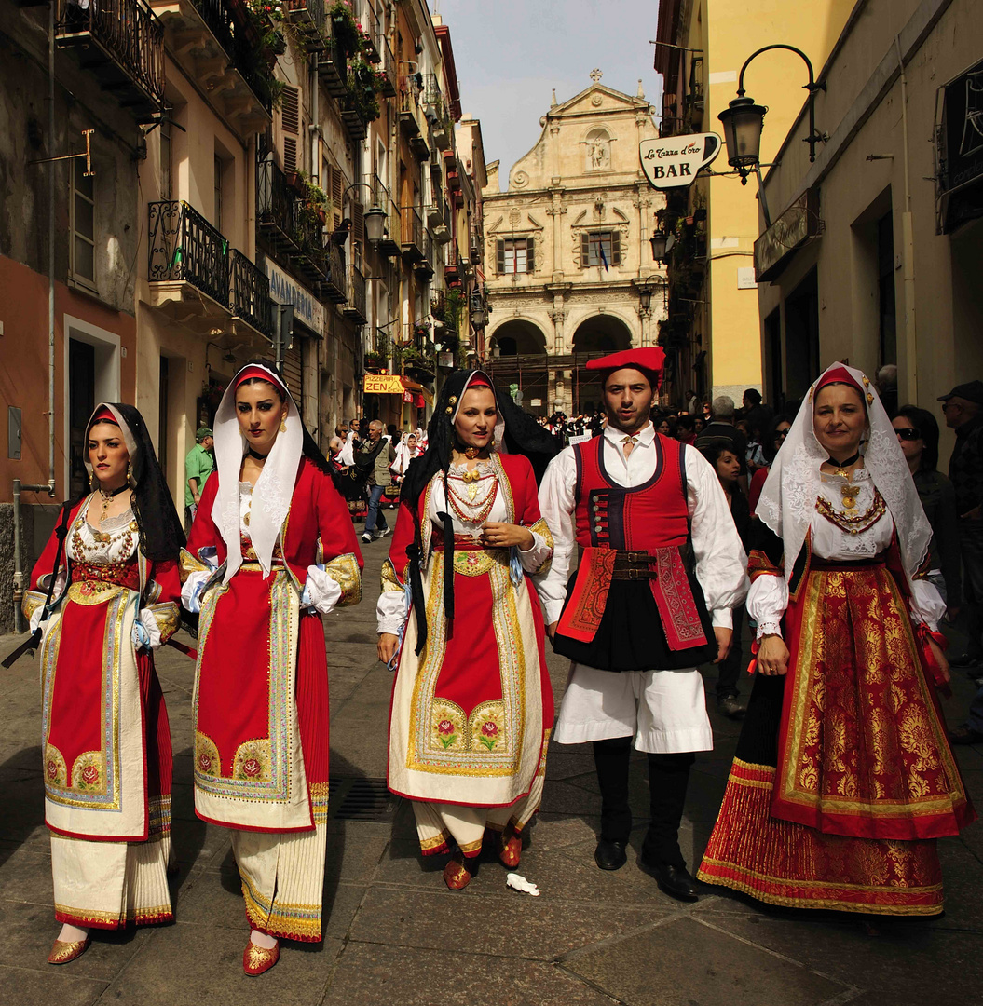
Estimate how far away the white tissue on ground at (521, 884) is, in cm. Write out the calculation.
Opposite edges: (506, 877), (540, 893)
Actual size ≈ 13.5 cm
Size in pixels = sqrt((540 - 506)^2 + (893 - 877)^2) = 38 px
Focal length ≈ 900 px
Distance = focal length * actual size / size in pixels = 900 * 13.5 / 38 = 319.7 cm
